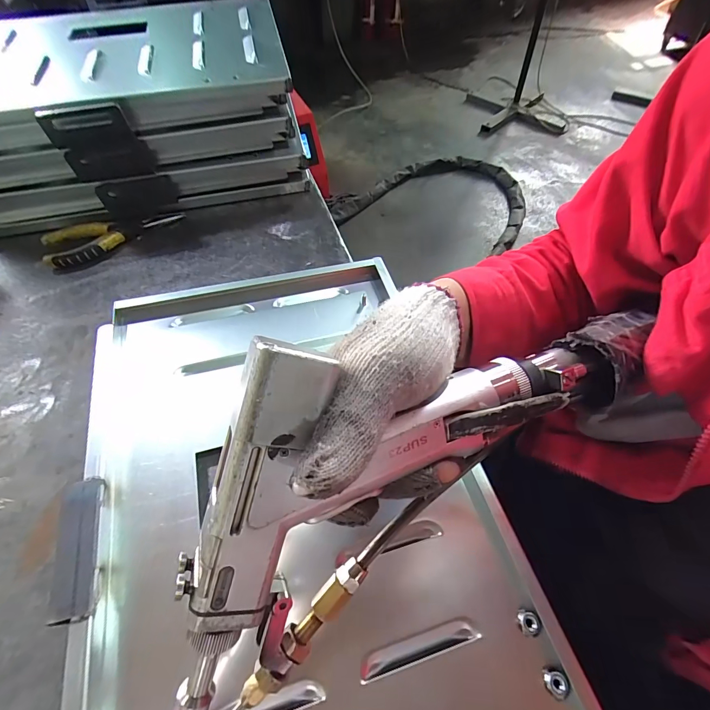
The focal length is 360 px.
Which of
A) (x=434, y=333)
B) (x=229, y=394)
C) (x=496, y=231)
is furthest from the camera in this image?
(x=496, y=231)

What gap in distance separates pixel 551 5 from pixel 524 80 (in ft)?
1.096

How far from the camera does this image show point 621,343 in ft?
0.746

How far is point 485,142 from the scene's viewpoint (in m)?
2.121

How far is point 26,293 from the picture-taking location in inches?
15.85

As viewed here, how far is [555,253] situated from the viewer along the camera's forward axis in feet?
0.985

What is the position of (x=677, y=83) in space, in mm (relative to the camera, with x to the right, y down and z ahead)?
(191, -161, 216)

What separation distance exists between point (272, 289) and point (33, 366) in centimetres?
23.8

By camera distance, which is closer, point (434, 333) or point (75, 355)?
point (434, 333)

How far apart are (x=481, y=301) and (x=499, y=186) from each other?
1936 mm

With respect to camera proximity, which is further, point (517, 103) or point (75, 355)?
point (517, 103)

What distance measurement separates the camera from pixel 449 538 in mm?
257

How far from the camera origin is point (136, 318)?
350 mm

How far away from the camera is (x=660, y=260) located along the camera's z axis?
0.753 ft

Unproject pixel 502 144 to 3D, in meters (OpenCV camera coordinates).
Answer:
(0.853, -1.217, 2.105)

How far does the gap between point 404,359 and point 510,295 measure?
132mm

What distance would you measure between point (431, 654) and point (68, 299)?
0.466 m

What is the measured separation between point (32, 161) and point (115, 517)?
400 mm

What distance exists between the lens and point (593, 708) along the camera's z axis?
0.642 ft

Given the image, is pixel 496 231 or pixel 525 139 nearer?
pixel 496 231

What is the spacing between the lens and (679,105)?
8.38 inches

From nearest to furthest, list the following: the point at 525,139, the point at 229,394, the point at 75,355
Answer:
1. the point at 229,394
2. the point at 75,355
3. the point at 525,139

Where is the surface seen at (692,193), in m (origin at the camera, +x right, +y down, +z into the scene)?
(0.185, -0.088, 0.200)
